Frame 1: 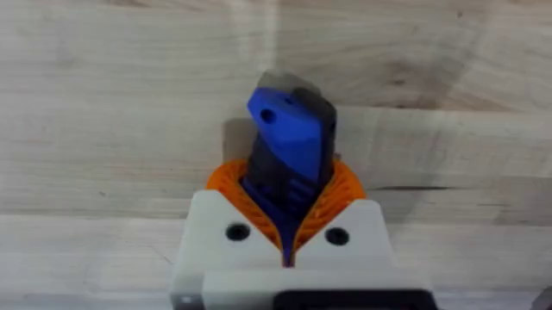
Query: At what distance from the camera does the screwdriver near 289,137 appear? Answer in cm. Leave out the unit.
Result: 15.0
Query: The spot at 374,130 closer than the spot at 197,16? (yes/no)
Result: No.
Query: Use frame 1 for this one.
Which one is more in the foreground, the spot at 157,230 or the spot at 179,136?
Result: spot at 179,136
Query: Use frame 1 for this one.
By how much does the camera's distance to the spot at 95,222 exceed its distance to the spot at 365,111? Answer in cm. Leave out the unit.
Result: 3.5
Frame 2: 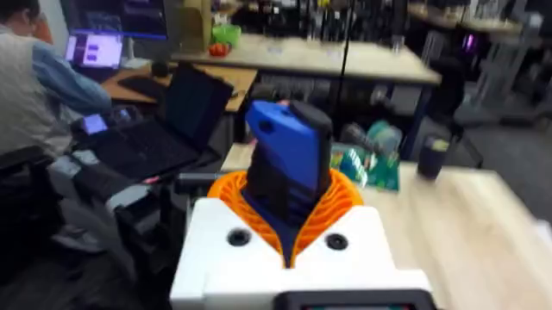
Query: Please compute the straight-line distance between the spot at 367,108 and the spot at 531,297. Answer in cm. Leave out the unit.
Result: 188.3
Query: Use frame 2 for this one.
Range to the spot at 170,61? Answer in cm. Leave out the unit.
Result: 203.9
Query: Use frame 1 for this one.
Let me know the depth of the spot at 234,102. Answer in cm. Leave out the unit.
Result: 15.3
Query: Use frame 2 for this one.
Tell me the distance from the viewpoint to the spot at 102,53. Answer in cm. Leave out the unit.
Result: 170.7
